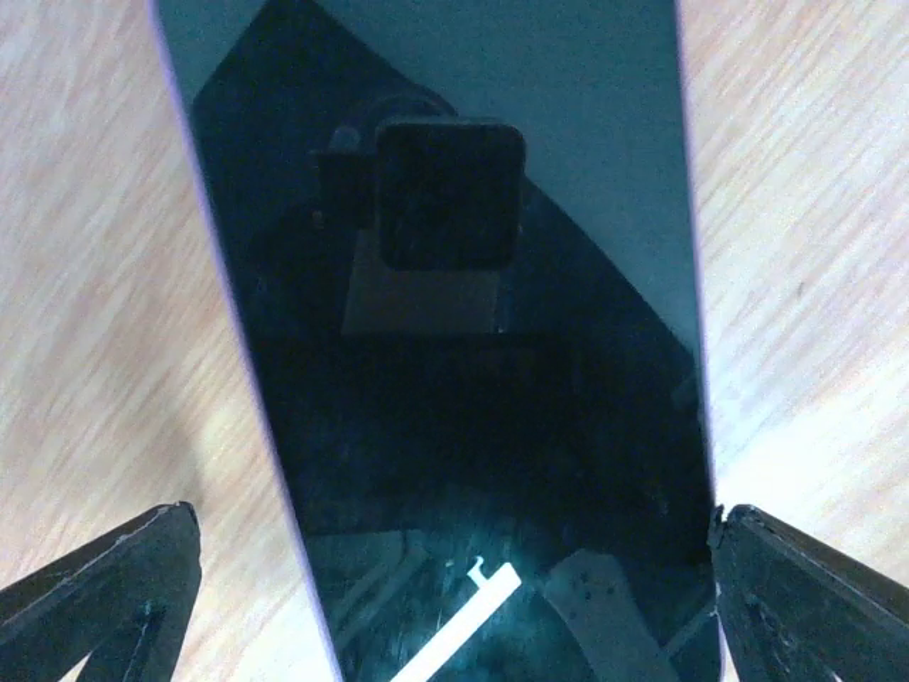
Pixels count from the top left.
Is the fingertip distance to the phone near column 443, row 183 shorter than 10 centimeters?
Yes
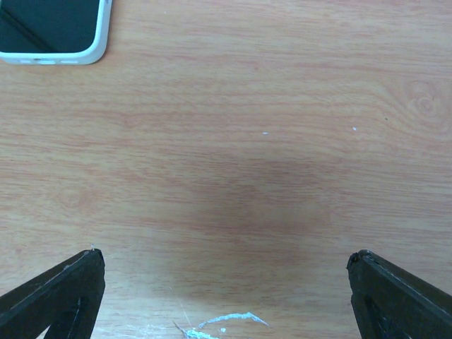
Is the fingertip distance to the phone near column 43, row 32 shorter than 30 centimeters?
Yes
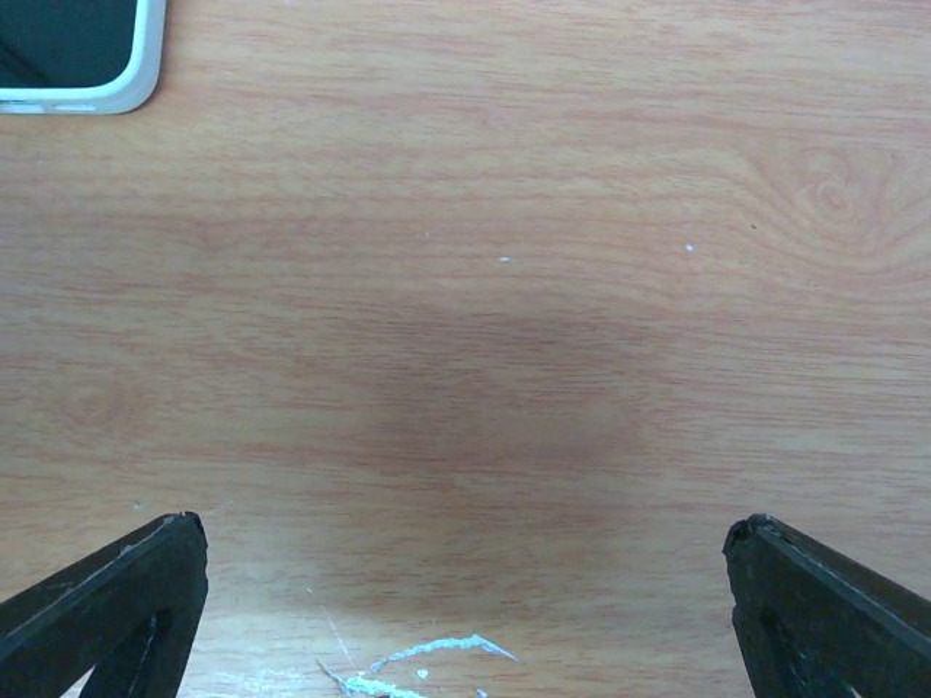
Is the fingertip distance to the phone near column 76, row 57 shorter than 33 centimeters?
Yes
